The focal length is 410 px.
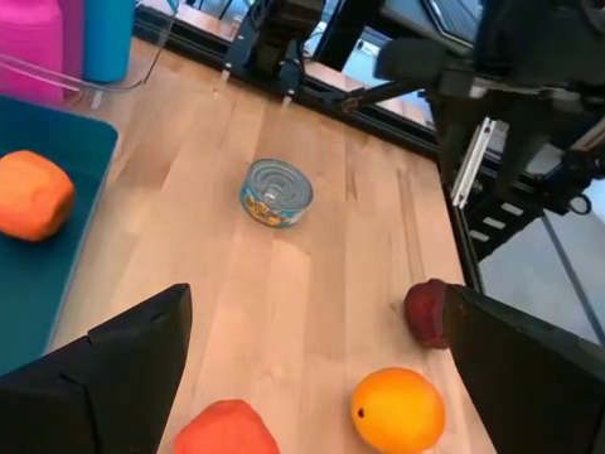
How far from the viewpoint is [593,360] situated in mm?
69

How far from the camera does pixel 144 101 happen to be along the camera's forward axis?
0.54 metres

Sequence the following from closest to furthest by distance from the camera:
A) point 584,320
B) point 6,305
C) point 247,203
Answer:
point 6,305
point 247,203
point 584,320

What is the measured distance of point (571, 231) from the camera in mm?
2982

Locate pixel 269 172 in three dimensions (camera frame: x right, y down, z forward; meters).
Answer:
(-0.044, -0.070, 0.519)

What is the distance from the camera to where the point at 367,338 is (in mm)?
447

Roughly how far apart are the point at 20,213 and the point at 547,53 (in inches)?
16.10

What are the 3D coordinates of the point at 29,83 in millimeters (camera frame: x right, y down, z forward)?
(-266, -139, 377)

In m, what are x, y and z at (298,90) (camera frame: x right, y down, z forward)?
(-0.009, -0.234, 0.701)

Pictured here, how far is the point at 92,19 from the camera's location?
461 millimetres

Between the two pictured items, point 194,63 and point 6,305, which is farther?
point 194,63

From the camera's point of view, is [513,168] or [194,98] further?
[194,98]

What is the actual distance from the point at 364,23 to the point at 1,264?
111.2 centimetres

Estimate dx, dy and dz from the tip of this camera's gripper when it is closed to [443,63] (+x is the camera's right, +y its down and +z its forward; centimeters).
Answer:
(9.8, -13.7, 19.0)

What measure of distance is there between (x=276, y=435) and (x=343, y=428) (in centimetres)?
6.5

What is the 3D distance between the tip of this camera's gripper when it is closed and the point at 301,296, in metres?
0.34

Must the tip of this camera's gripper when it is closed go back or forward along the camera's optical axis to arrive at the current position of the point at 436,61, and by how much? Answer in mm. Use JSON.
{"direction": "forward", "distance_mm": 190}

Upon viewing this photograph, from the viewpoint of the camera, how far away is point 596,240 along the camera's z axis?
120.40 inches

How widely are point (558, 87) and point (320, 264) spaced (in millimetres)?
287

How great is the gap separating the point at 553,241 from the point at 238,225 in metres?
2.89

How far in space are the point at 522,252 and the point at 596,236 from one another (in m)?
0.99

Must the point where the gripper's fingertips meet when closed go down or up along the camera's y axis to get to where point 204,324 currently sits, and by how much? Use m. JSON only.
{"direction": "down", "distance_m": 0.072}

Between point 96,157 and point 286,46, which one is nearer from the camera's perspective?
point 96,157

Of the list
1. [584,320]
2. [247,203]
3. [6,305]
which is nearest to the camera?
[6,305]

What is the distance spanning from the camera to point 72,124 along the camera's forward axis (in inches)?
15.60

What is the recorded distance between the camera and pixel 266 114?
64.9 centimetres

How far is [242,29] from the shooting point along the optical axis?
73.6 centimetres
